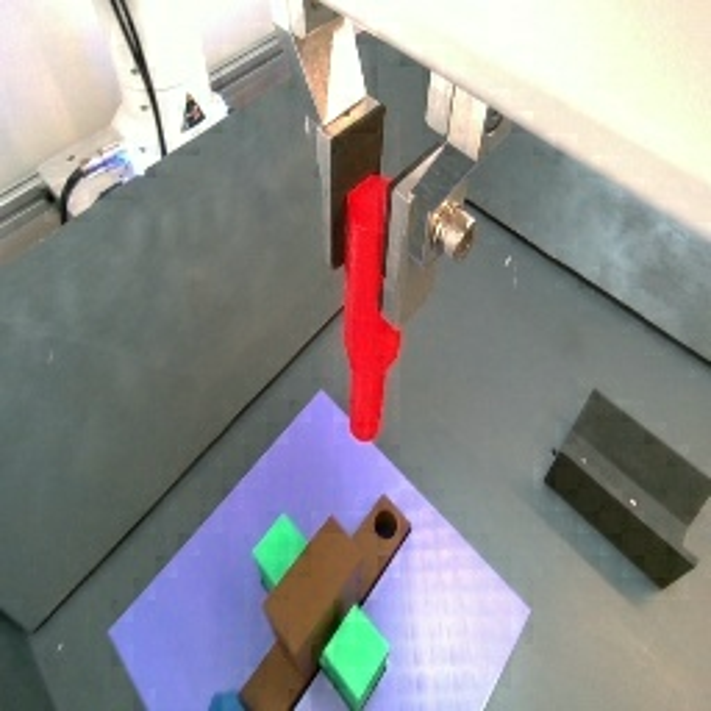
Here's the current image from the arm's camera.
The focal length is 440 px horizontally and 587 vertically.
How much deeper does the spot at x=548, y=187 sit in the image than the spot at x=65, y=301 in centimetres? Leave out the unit. 19.7
Estimate depth: the spot at x=412, y=184. Give it in centimetres. Leave out the unit. 12.3
please estimate depth for the spot at x=26, y=43
Give it in centimetres. Leave out the unit. 70.9
Please report the distance between the lens and the spot at x=517, y=315. Give it in centimetres. Leave out the unit. 54.5
I want the one farther from the camera, the spot at x=184, y=417 or the spot at x=498, y=673. spot at x=184, y=417
